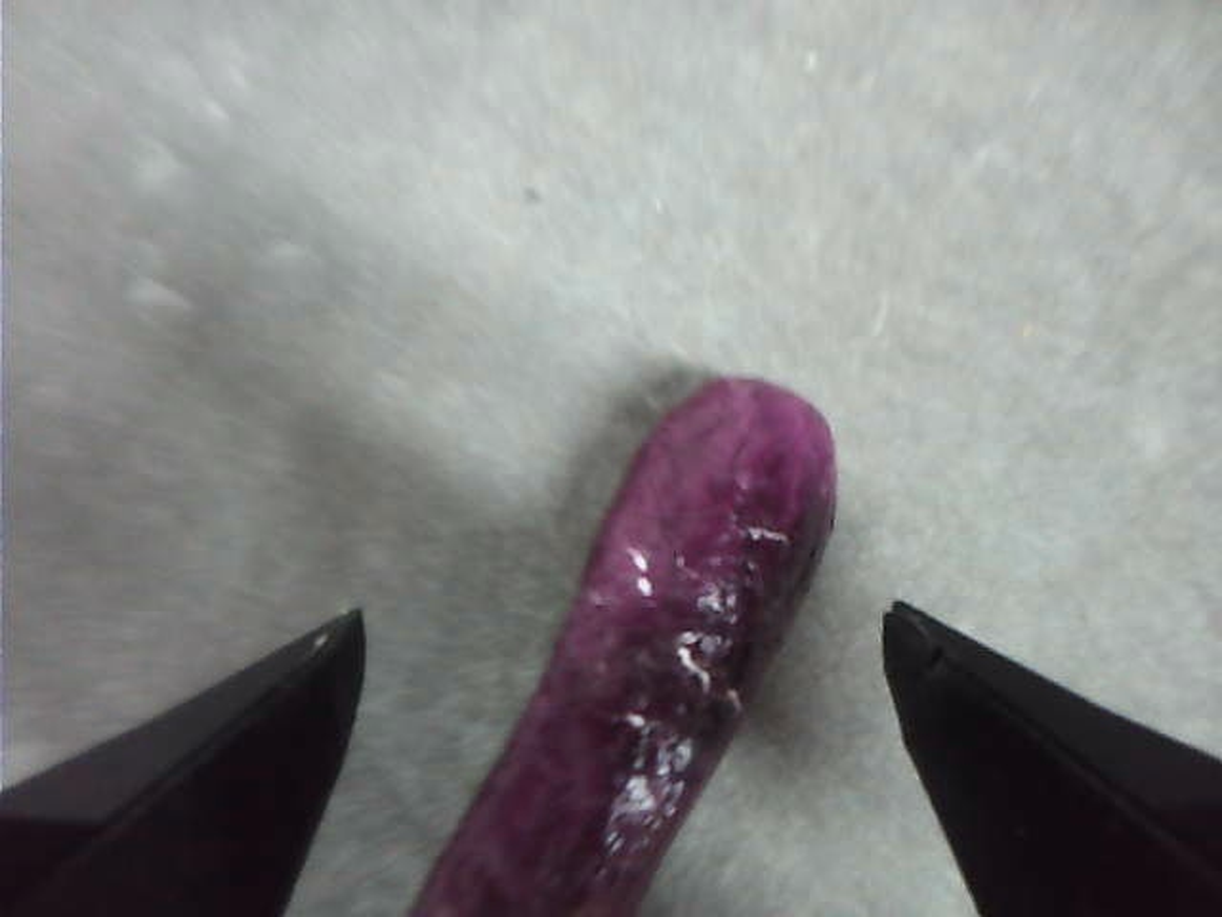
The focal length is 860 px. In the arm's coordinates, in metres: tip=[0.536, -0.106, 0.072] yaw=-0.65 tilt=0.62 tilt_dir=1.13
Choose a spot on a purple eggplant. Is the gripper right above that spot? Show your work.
Purple eggplant: at (715, 533)
Spot straight below the gripper: (635, 638)
Gap right in the picture ≈ 0.013 m
Gap up in the picture ≈ 0.017 m
Picture right, in the arm's axes = (cos(yaw), sin(yaw)) = (cos(-0.65), sin(-0.65)) = (0.796, -0.605)
Picture up, in the arm's axes = (-sin(yaw), cos(yaw)) = (0.605, 0.796)
Move = gap right × picture right + gap up × picture up = 0.013 × (0.796, -0.605) + 0.017 × (0.605, 0.796) = (0.021, 0.006) m
Goal = tip + move = (0.536, -0.106) + (0.021, 0.006) = (0.557, -0.100) m
Length of the move = √(0.021² + 0.006²) = 0.022 m
Lined up (within 0.02 m)? 0.022 ≥ 0.02, so no
